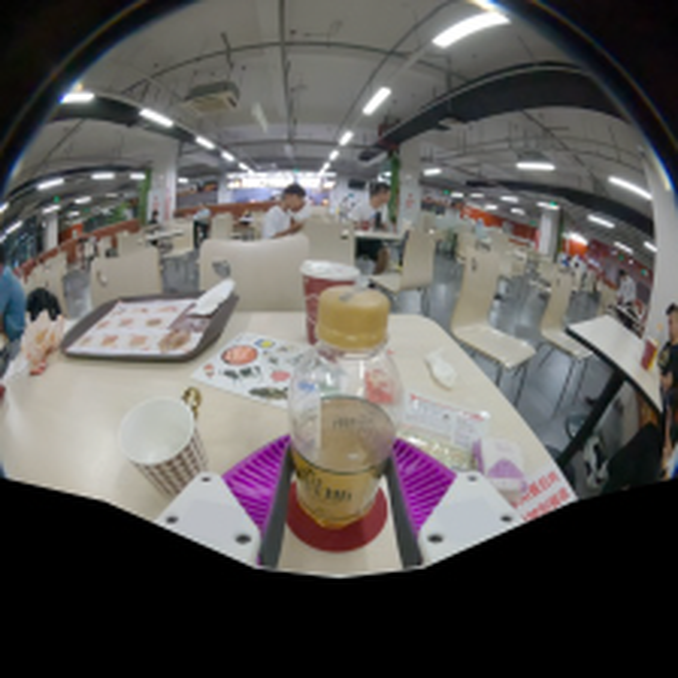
Operator: Which is farther out, the spot at 143,201 or the chair at 267,267?
Robot: The spot at 143,201
Operator: does the white paper cup at 164,449 sit closer to the lens than the tray at 146,328 does
(Y/N)
Robot: Y
Operator: What's the difference between how far the spot at 376,137 is and how far the spot at 273,125 is from the camera in meters?
Robot: 1.08 meters
Operator: What's the range from the camera to the spot at 479,322 in meters?
Robot: 1.35 meters
Operator: how much behind the spot at 313,546 is the spot at 143,198
In meters, please.
Robot: 4.28 meters
